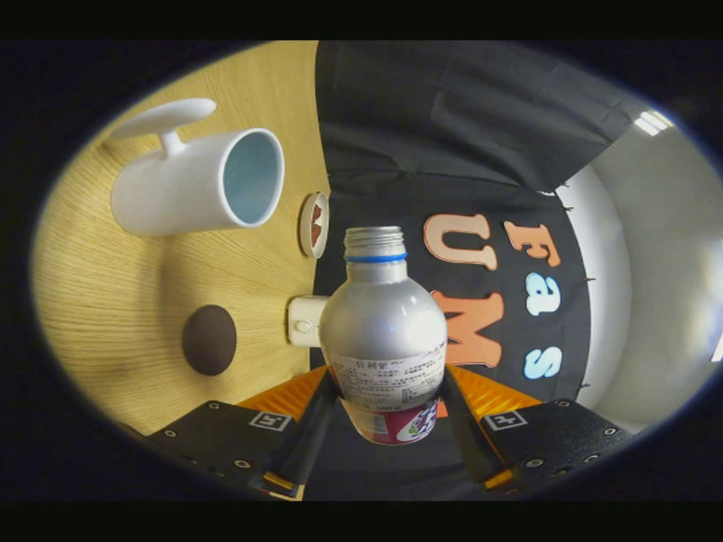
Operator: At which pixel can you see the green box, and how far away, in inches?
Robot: I can't see the green box here.
Operator: Give the pixel coordinates of a small white box.
Robot: (306,321)
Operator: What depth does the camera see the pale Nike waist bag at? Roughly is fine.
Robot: I can't tell, because I don't see any pale Nike waist bag.
Operator: Give a pixel on a dark brown round coaster, and its distance along the optical axis in inches.
Robot: (209,339), 9 in
